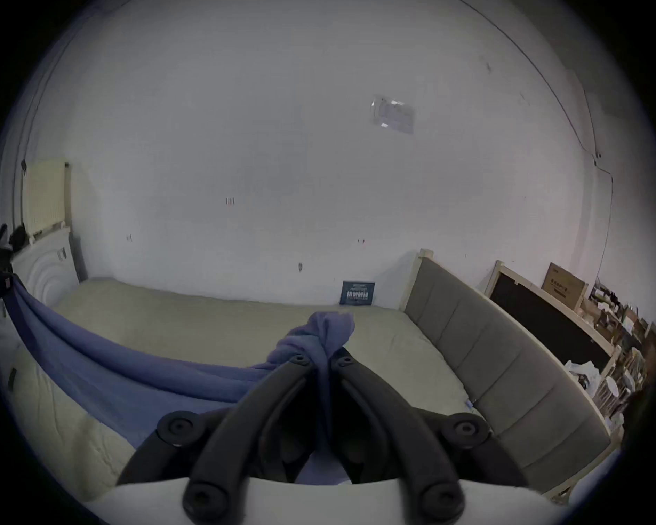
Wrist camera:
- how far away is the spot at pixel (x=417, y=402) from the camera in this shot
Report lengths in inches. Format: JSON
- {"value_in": 18.3}
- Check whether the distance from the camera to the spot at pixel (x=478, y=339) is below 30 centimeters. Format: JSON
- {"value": false}
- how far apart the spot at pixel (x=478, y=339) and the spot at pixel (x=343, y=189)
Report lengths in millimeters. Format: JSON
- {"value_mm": 776}
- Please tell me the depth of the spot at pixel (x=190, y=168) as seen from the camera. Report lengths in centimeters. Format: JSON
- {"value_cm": 65.4}
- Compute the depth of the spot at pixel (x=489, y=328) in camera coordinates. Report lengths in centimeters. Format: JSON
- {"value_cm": 47.4}
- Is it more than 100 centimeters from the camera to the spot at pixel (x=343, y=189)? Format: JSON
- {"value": false}
